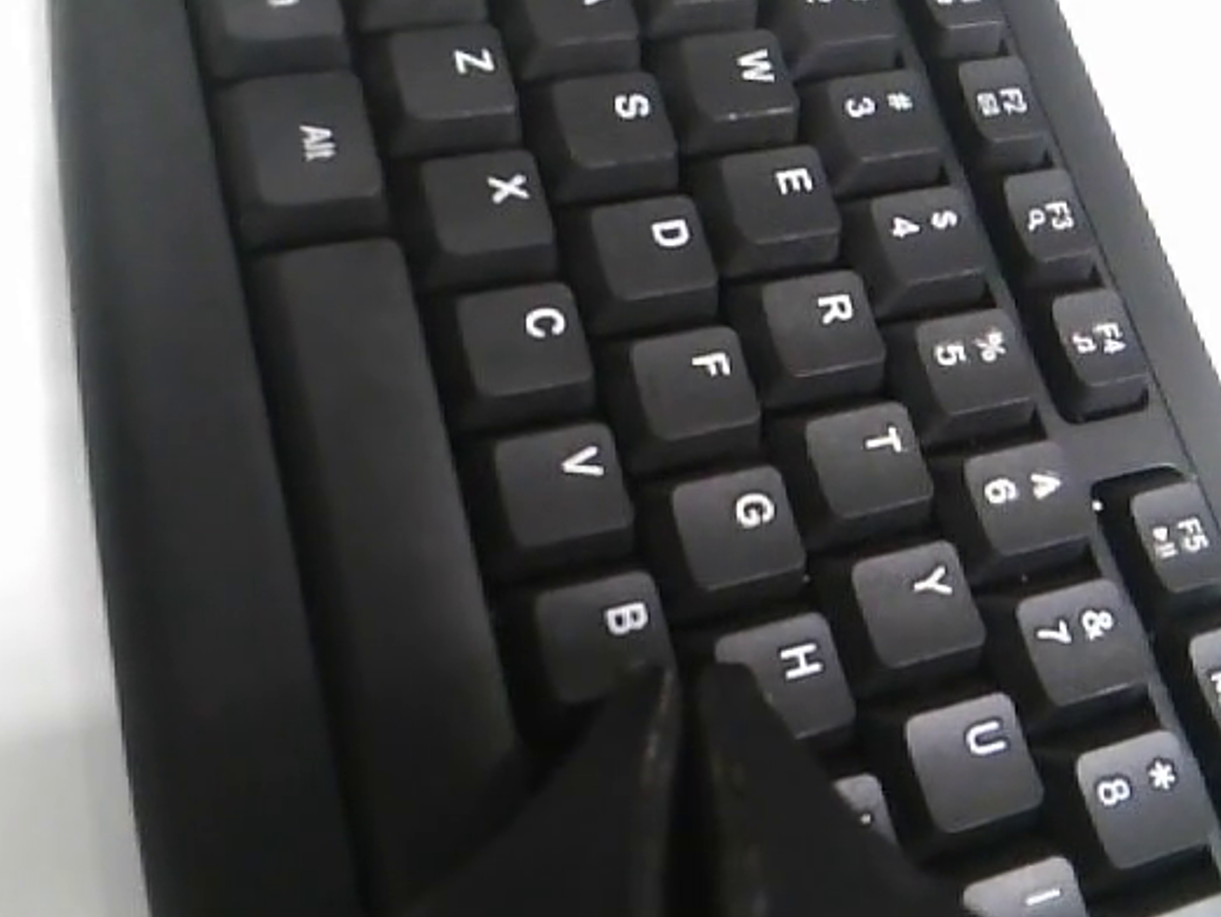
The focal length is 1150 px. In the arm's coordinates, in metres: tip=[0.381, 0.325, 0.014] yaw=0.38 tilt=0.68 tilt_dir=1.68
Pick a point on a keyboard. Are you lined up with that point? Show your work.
Keyboard: at (721, 377)
Spot straight below the gripper: (672, 810)
Offset right in the picture ≈ 0.007 m
Offset up in the picture ≈ 0.052 m
Picture right, in the arm's axes = (cos(yaw), sin(yaw)) = (cos(0.38), sin(0.38)) = (0.929, 0.371)
Picture up, in the arm's axes = (-sin(yaw), cos(yaw)) = (-0.371, 0.929)
Move = offset right × picture right + offset up × picture up = 0.007 × (0.929, 0.371) + 0.052 × (-0.371, 0.929) = (-0.013, 0.051) m
Target = tip + move = (0.381, 0.325) + (-0.013, 0.051) = (0.368, 0.376) m
Length of the move = √((-0.013)² + 0.051²) = 0.053 m
Lined up (within 0.02 m)? 0.053 ≥ 0.02, so no
